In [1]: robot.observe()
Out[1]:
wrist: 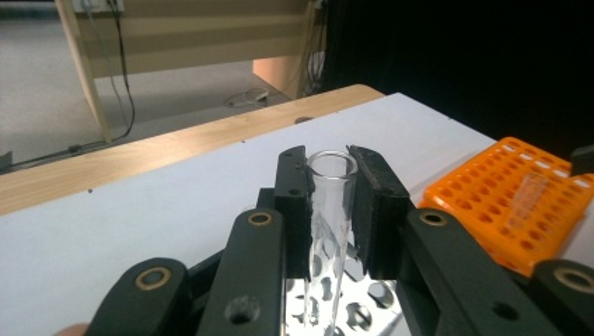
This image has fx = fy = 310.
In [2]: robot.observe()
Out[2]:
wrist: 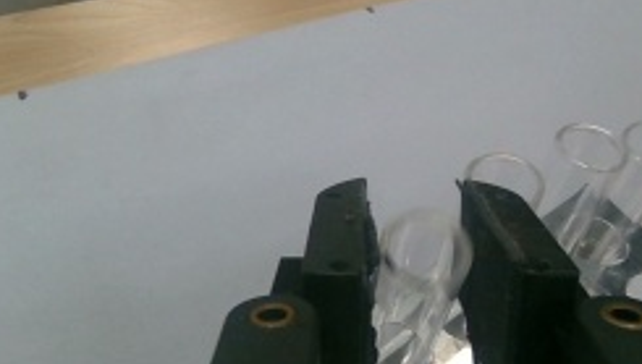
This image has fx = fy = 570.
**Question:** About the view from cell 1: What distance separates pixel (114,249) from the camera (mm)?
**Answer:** 283

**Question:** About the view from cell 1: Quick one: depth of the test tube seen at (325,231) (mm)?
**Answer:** 97

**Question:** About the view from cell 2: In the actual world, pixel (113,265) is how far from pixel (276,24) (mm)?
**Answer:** 214

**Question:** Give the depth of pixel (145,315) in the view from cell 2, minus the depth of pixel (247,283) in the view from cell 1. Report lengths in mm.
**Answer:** 152

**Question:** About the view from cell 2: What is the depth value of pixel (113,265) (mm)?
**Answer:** 221

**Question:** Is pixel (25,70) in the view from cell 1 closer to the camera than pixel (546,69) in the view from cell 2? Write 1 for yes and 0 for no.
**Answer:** 0

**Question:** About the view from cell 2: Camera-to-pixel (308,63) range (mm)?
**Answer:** 318

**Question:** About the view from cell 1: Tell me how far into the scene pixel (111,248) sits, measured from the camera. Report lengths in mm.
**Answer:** 284

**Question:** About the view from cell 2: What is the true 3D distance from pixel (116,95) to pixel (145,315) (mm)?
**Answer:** 127

